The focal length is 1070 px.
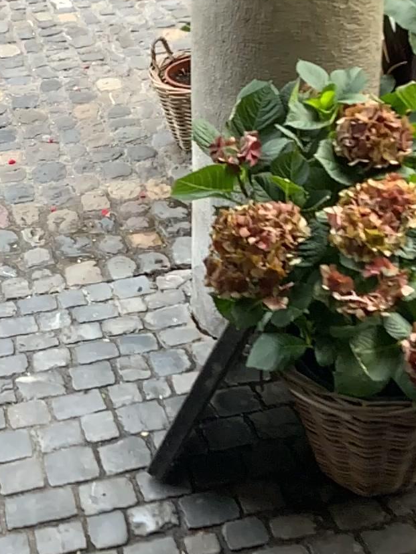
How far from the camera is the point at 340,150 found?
1672 millimetres

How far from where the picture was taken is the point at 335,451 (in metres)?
1.98

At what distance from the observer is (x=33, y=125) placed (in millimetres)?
3464

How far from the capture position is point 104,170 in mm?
3198

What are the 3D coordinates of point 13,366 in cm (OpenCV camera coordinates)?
(-44, 20, 240)

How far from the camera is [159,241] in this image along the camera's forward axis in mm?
2875

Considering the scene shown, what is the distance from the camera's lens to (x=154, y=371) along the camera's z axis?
2.38 m

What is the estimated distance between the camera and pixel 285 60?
2036 millimetres

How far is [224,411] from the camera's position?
7.27ft

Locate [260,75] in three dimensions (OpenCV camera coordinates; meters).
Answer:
(0.10, -0.39, 2.05)

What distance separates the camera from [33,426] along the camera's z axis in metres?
2.22
